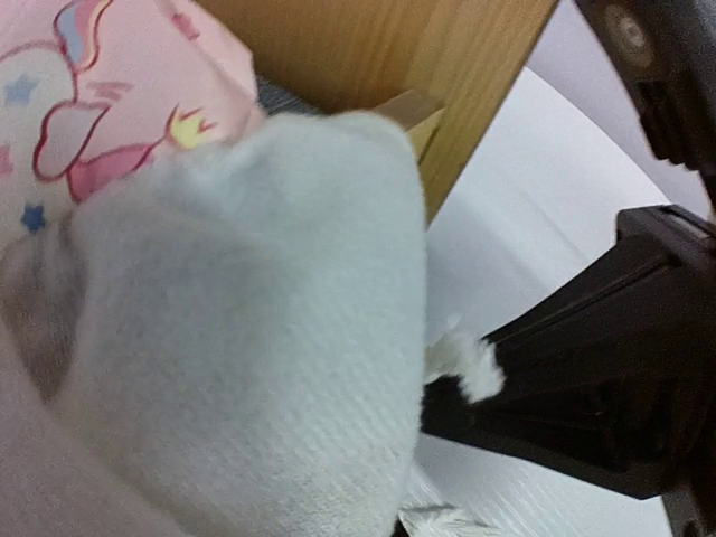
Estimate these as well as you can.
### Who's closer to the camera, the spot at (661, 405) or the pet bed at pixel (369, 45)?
The spot at (661, 405)

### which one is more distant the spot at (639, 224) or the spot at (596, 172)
The spot at (596, 172)

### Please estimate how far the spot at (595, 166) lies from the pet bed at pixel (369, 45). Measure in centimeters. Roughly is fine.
Approx. 33 cm

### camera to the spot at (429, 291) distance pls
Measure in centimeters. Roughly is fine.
Approx. 18 cm

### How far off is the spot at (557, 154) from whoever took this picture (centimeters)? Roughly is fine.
Approx. 30 cm

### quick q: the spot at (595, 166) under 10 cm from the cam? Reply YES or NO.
NO

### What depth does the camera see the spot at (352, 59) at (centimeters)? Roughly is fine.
Approx. 10 cm

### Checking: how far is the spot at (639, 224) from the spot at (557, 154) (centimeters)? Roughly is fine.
Approx. 25 cm

